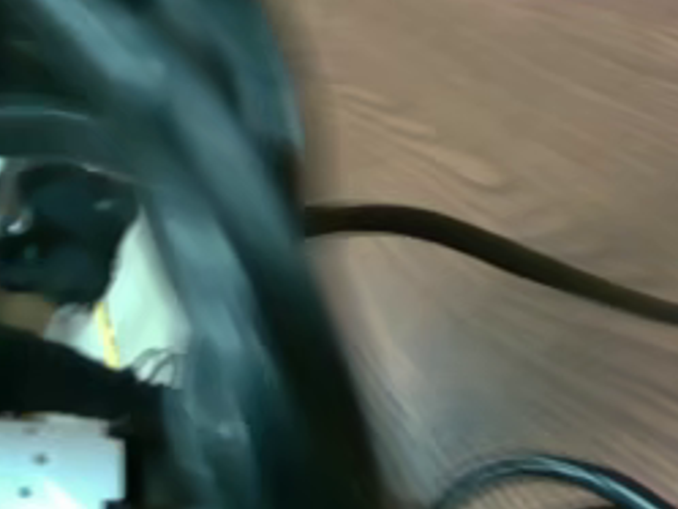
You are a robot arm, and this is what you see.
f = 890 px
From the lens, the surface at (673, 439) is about 384 millimeters away.
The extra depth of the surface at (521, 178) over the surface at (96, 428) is 118 millimeters.
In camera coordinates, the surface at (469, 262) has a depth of 536 millimeters.
